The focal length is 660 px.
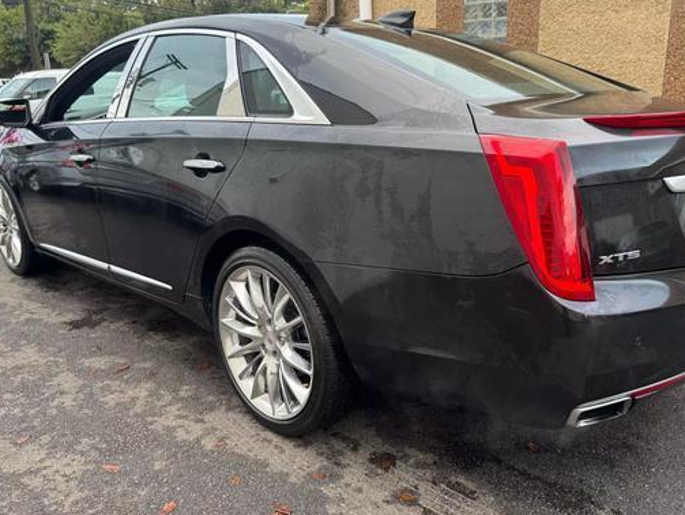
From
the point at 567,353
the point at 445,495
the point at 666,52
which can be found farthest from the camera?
the point at 666,52

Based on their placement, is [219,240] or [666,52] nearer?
[219,240]

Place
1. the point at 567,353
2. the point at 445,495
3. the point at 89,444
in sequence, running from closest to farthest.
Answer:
1. the point at 567,353
2. the point at 445,495
3. the point at 89,444

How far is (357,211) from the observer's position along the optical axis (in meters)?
2.12

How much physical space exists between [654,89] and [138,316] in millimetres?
7212

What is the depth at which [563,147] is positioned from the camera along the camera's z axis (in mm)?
1777

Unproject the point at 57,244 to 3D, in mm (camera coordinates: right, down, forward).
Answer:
(-1716, -79, 4064)

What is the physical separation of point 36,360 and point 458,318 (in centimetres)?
247

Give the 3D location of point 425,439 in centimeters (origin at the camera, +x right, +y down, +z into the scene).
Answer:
(33, 72, 260)

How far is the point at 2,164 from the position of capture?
15.0ft

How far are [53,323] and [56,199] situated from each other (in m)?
0.73

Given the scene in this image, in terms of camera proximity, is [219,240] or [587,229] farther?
[219,240]

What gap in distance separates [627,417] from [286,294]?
148cm

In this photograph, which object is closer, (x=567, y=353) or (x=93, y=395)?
(x=567, y=353)

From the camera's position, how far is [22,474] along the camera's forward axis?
8.16ft

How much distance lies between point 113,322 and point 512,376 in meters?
2.76

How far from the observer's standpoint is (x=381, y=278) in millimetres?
2086

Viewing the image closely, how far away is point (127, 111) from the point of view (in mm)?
3302

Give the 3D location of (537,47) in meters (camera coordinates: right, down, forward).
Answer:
(2.80, -3.02, 9.28)

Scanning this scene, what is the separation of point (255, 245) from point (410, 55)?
95 centimetres

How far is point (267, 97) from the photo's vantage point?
256cm

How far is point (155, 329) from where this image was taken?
12.6ft

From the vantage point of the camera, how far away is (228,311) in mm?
2813
